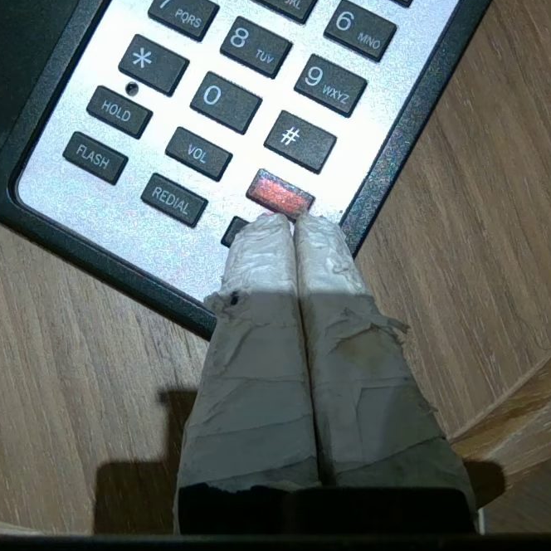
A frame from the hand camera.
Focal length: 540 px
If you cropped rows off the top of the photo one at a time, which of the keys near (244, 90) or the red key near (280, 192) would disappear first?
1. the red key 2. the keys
2
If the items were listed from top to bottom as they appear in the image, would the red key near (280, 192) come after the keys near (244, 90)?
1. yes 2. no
1
